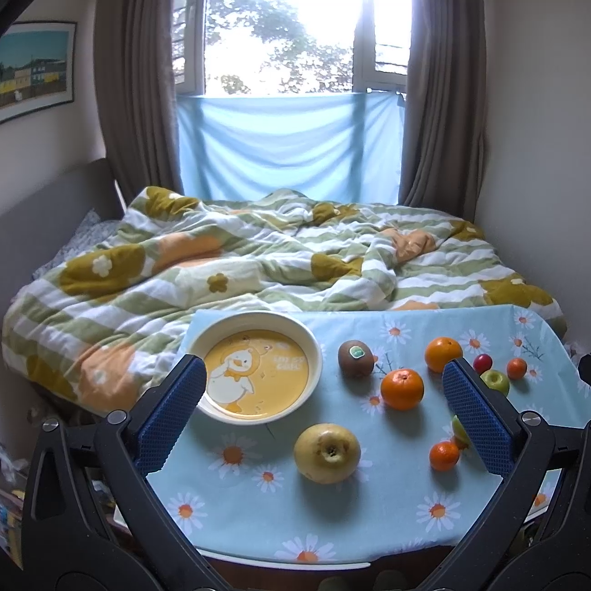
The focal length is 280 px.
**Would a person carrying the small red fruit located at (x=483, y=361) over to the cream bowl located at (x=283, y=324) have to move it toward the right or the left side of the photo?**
left

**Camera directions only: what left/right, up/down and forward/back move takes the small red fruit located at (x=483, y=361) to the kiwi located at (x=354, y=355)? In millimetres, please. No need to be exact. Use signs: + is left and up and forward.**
+203, +22, +4

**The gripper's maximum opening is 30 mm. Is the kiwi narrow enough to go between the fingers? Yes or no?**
no

